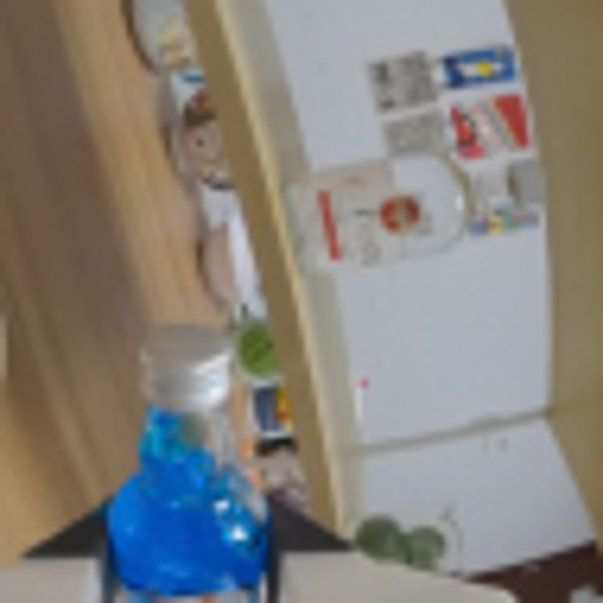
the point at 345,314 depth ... 221.1 cm
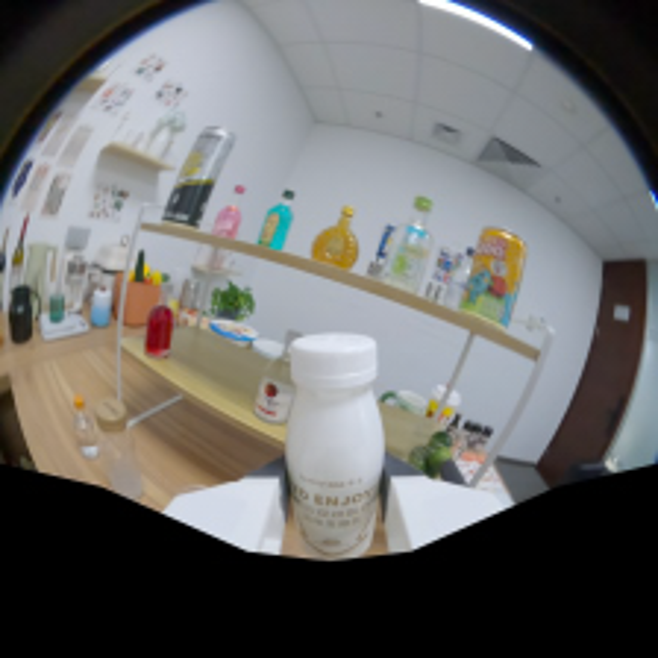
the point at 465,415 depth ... 198.7 cm
